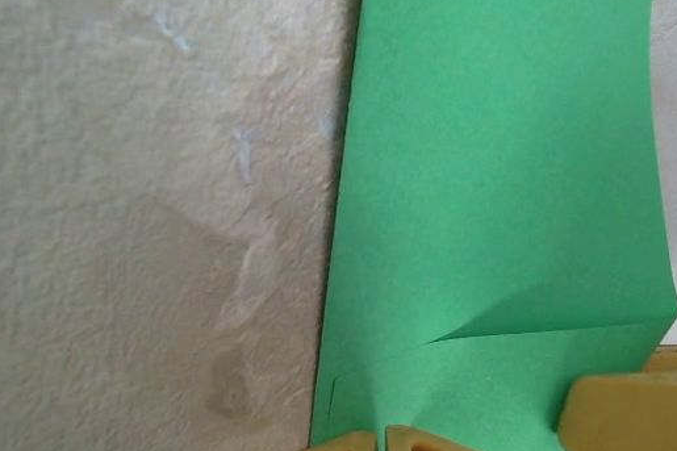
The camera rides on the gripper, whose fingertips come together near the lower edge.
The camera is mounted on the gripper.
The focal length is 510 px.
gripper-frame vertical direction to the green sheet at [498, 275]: Up
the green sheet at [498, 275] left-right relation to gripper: Right
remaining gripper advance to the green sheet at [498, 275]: 2.3 cm
